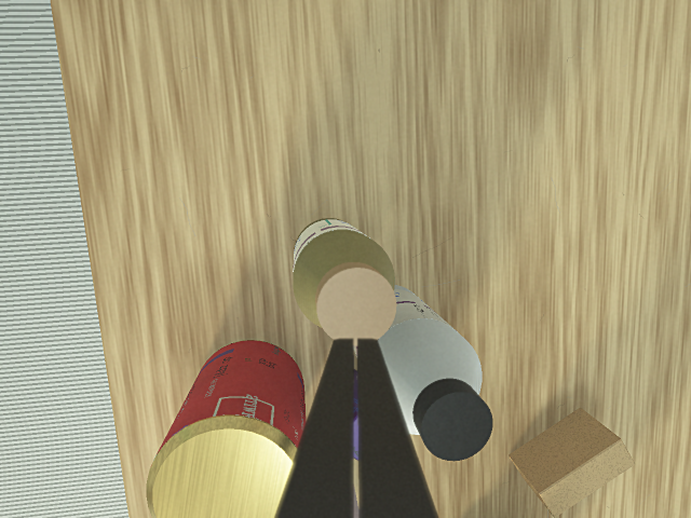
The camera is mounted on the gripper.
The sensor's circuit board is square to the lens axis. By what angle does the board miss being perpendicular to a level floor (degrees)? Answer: 79°
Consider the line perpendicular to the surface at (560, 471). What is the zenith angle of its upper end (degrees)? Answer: 89°
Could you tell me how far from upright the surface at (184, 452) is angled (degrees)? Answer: 90°
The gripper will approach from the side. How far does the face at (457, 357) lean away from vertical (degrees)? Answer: 29°
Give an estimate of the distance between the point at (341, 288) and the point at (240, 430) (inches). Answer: 3.4 in
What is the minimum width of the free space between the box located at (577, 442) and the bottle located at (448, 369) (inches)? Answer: 4.6 in
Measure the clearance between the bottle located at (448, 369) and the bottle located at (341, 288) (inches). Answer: 0.5 in
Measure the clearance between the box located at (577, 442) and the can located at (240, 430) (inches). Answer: 6.5 in
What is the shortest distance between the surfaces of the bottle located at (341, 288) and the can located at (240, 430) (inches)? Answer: 1.9 in
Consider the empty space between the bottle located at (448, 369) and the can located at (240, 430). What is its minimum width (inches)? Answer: 1.6 in
